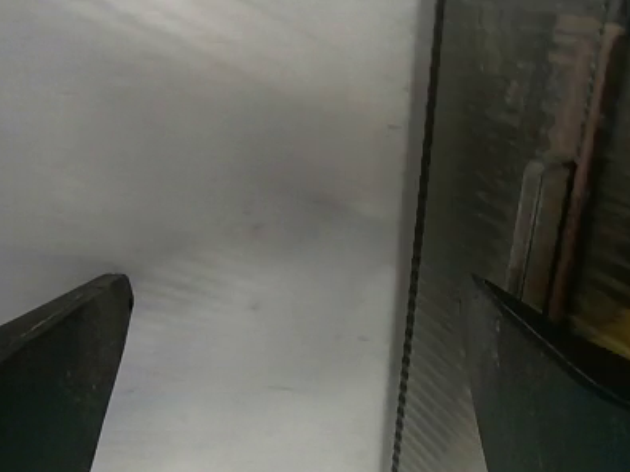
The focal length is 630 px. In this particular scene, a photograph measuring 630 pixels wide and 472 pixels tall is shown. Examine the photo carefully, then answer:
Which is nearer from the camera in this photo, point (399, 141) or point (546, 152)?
point (546, 152)

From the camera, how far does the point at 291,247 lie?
16.9cm

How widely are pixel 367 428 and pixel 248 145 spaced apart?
0.11 m

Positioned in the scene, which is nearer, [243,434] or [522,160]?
[522,160]

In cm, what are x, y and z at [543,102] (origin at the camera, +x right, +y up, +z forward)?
(4.9, 2.9, 13.3)

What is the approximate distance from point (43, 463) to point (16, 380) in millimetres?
19

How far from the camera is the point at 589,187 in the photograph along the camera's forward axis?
125mm

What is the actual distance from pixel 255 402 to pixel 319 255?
0.05m

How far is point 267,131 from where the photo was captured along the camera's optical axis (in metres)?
0.15

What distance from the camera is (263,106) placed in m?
0.15

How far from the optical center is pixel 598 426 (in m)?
0.08

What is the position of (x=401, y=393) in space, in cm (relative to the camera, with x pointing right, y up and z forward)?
(2.9, -5.2, 20.9)

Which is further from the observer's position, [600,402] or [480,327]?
[480,327]

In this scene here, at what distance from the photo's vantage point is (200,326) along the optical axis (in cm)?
16.5

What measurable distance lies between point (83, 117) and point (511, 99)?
0.09 metres

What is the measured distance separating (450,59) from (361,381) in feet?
0.34

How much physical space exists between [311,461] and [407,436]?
3.3cm

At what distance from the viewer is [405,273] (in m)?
0.19

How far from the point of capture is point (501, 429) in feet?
0.39

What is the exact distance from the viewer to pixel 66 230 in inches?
5.49

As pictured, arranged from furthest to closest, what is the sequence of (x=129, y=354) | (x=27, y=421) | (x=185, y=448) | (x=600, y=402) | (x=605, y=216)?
(x=185, y=448) > (x=129, y=354) > (x=605, y=216) > (x=27, y=421) > (x=600, y=402)

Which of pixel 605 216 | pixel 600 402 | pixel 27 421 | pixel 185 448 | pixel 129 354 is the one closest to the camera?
pixel 600 402

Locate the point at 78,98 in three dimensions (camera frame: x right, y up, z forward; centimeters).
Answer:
(-4.9, 2.9, 13.0)
